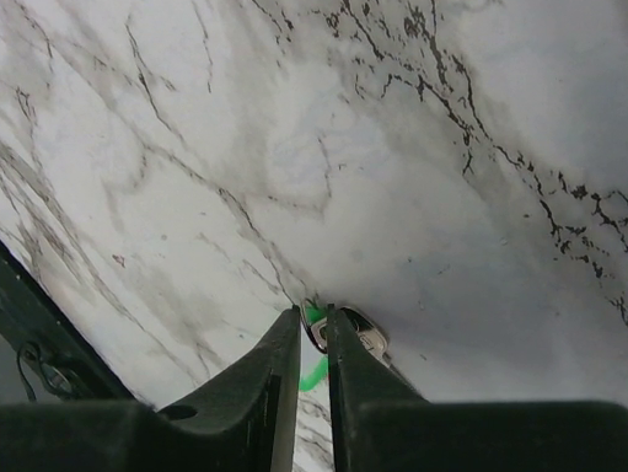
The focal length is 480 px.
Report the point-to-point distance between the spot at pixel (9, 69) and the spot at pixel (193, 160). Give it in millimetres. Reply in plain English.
Looks like 80 millimeters.
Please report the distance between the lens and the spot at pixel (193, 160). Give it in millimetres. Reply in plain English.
146 millimeters.
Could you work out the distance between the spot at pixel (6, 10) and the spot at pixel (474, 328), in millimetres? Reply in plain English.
I get 166 millimeters.
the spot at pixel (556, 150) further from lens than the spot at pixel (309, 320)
No
